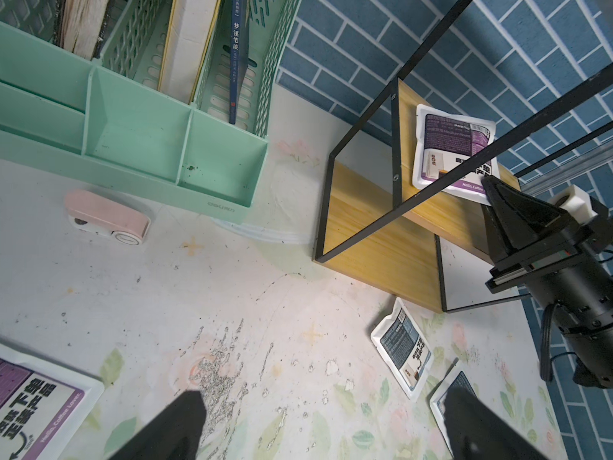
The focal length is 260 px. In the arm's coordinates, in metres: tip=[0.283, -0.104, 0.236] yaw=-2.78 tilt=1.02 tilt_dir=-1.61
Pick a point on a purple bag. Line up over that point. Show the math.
Purple bag: pixel (450, 147)
Where the gripper would land: (207, 382)
Gap right in the picture ≈ 0.188 m
Gap up in the picture ≈ 0.228 m
Picture right, in the arm's axes = (cos(yaw), sin(yaw)) = (cos(-2.78), sin(-2.78)) = (-0.935, -0.354)
Picture up, in the arm's axes = (-sin(yaw), cos(yaw)) = (0.354, -0.935)
Move = gap right * picture right + gap up * picture up = 0.188 * (-0.935, -0.354) + 0.228 * (0.354, -0.935) = (-0.095, -0.280) m
Goal = tip + move = (0.283, -0.104) + (-0.095, -0.280) = (0.188, -0.384) m
Length of the move = sqrt((-0.095)^2 + (-0.280)^2) = 0.296 m
Lined up before moving (within 0.02 m)? 0.296 >= 0.02, so no
